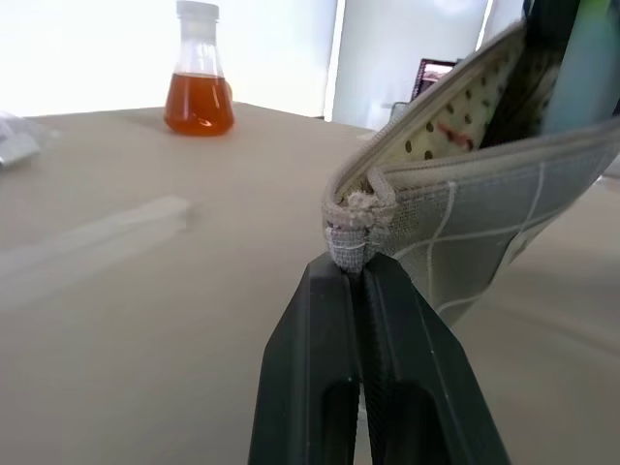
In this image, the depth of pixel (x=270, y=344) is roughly 67 mm.
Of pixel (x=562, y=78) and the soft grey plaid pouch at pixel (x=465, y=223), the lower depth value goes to the soft grey plaid pouch at pixel (x=465, y=223).
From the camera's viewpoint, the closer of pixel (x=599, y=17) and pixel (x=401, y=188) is pixel (x=401, y=188).
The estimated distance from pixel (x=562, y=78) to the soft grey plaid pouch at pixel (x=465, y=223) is 87 mm.
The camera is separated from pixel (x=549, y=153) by 104 mm.
